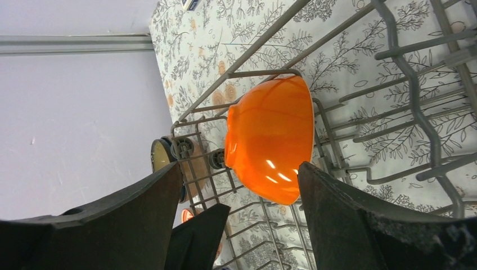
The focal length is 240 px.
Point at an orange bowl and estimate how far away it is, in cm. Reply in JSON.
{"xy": [270, 120], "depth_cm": 17.9}
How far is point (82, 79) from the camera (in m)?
0.550
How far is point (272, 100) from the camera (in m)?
0.182
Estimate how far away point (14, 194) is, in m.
0.470
